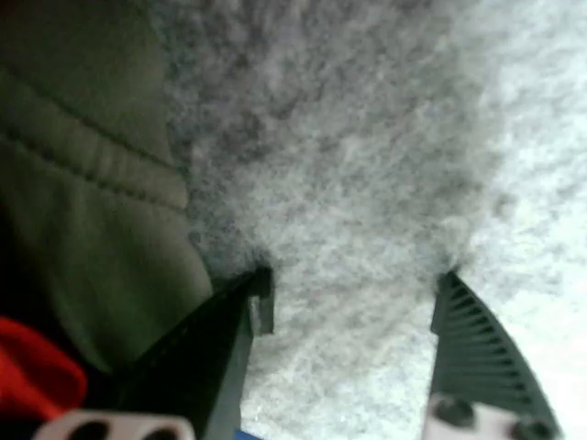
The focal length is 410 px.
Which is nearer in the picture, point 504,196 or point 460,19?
point 460,19

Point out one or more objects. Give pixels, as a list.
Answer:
- olive shirt (83, 203)

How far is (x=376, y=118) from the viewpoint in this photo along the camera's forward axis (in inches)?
4.17

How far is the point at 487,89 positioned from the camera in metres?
0.10

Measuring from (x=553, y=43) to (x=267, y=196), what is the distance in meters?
0.08

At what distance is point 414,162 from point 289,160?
0.111ft

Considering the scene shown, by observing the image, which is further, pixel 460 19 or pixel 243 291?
pixel 243 291

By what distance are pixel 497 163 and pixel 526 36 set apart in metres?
0.03

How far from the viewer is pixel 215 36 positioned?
0.10 m

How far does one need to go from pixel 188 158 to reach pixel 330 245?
4.9cm

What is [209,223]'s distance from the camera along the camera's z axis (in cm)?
12.5

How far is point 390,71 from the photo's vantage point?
0.325 ft

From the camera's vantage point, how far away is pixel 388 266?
0.412ft

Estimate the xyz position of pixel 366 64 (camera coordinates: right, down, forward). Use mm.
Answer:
(18, -37, 99)

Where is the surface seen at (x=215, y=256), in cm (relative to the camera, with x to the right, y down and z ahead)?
(-2.4, 1.1, 13.1)

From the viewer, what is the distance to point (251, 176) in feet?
0.38

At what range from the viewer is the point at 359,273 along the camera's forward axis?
12.7 cm
